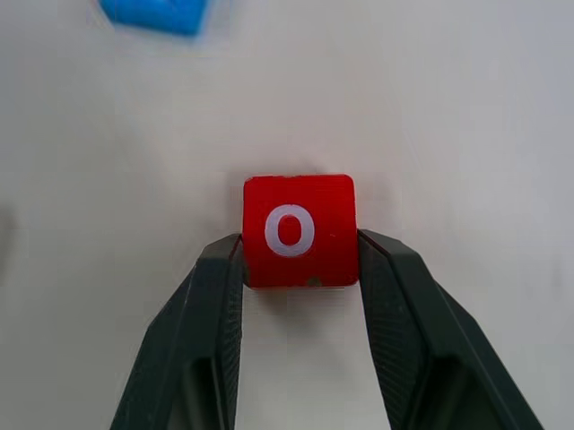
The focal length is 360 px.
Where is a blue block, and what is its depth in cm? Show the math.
Pixel: (178, 17)
Edges: (108, 17), (202, 17)
Apparent span = 202 - 108 = 94 px
Physical span ≈ 3.5 cm
Distance from the camera = focal length × physical span / apparent span = 360 × 3.5 / 94 = 13.4 cm
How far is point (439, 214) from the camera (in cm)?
11.9
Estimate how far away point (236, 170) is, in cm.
12.2
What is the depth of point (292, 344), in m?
0.107
